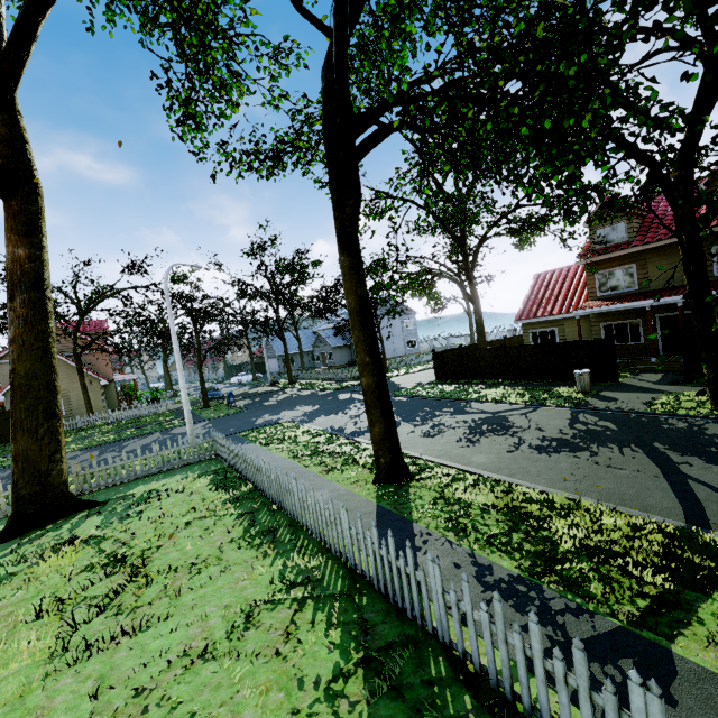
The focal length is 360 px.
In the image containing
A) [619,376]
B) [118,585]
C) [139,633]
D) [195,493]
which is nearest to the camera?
[139,633]

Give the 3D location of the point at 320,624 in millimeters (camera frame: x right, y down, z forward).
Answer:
(-510, 3496, 4730)

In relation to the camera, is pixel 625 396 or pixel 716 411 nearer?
pixel 716 411

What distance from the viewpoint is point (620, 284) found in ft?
66.0

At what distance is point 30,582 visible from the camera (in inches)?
270

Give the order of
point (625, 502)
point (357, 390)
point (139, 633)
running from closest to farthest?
1. point (139, 633)
2. point (625, 502)
3. point (357, 390)

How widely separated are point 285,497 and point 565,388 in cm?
1383

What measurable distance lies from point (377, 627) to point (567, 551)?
321cm

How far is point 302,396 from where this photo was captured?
2894cm

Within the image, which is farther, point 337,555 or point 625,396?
point 625,396

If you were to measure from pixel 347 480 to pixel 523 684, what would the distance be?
6.68 metres

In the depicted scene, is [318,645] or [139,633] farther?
[139,633]

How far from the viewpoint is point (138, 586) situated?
20.0ft

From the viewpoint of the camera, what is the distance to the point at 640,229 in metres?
19.5

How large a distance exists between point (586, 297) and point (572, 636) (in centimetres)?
2314

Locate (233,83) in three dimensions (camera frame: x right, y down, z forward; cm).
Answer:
(-554, -1219, 1589)

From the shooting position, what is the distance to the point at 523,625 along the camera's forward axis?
432cm

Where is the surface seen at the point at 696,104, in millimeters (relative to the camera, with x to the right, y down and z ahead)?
(9464, -7133, 10078)

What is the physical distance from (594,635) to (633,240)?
21624mm

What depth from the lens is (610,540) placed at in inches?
227

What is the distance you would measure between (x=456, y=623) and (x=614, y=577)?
2.57 meters

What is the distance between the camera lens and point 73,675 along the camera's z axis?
14.5ft

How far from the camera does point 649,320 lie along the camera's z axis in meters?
17.8
